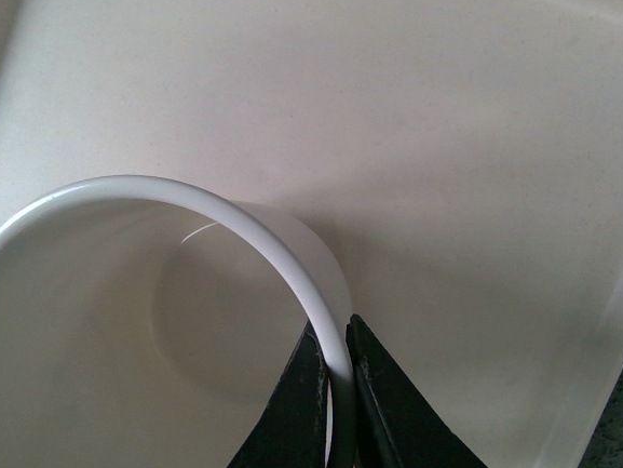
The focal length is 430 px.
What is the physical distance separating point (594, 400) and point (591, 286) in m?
0.04

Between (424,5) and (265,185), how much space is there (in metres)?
0.10

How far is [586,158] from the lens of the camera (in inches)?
6.55

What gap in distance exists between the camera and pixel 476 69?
17.1 cm

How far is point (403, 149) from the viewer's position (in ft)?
0.57

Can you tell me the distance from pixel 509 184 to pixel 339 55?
86 millimetres

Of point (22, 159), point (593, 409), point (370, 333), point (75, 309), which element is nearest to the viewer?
point (370, 333)

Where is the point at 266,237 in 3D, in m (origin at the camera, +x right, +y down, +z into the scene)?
(-0.008, 0.001, 0.080)

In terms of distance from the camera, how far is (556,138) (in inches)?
6.60

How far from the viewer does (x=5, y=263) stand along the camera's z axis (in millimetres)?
92

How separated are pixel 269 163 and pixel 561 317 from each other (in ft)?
0.43

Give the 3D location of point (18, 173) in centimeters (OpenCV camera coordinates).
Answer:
(-13.5, -2.8, 19.4)

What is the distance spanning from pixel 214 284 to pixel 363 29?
122 millimetres

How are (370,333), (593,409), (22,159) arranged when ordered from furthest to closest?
1. (22,159)
2. (593,409)
3. (370,333)

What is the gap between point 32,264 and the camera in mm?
99

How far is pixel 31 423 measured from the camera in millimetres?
106

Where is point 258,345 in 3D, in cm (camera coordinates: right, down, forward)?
(-2.2, 4.6, 17.7)

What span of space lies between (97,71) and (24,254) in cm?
12.7

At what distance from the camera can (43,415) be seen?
11.1 cm

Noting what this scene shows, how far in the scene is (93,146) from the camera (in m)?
0.19

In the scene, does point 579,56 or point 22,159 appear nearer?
point 579,56

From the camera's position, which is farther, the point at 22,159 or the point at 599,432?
the point at 22,159

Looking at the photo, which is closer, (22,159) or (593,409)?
(593,409)
